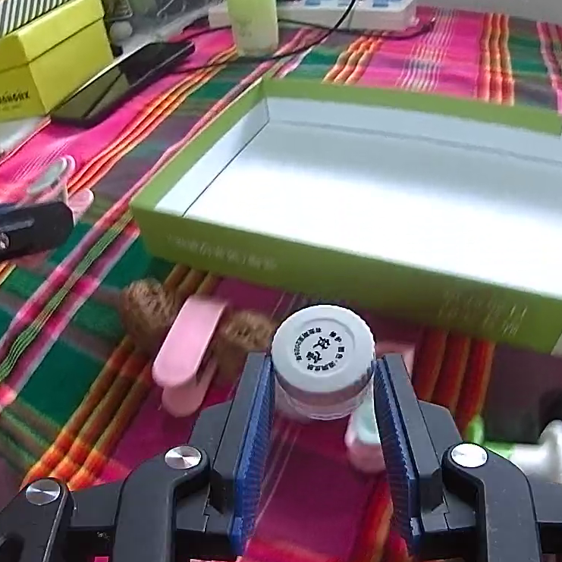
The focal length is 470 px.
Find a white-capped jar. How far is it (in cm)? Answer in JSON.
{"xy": [324, 350], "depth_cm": 11.6}
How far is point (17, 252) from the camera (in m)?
0.14
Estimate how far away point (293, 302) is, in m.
0.21
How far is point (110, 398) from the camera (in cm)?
18.0
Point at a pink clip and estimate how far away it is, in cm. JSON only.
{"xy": [180, 370], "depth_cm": 16.2}
